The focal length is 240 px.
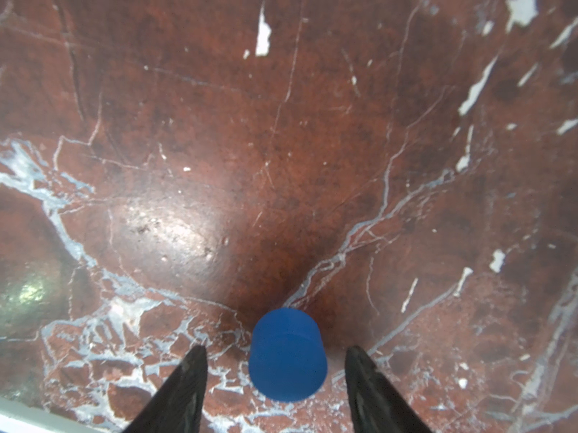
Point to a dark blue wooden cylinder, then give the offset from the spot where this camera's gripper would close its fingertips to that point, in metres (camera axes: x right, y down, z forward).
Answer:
(288, 356), offset (0.007, -0.002, -0.003)

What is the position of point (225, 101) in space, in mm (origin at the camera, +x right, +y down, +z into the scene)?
(-22, -38, 84)

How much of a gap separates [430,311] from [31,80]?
171 mm

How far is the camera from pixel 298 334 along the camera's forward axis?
0.295 feet

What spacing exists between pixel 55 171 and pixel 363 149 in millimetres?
115

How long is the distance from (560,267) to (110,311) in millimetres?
186

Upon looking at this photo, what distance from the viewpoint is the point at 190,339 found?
0.104 metres

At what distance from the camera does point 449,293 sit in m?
0.105

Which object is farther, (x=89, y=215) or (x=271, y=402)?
(x=271, y=402)

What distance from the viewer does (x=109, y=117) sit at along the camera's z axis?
0.274 feet

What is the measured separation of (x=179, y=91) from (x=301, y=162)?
48mm

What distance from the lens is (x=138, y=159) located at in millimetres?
87

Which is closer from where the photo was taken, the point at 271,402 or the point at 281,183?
the point at 281,183

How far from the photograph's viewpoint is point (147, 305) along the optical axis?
0.328 feet

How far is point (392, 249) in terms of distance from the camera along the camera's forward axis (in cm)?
9.9

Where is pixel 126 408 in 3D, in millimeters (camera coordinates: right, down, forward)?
(-78, 86, 112)

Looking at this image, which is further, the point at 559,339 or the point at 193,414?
the point at 559,339

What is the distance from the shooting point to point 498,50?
86 mm
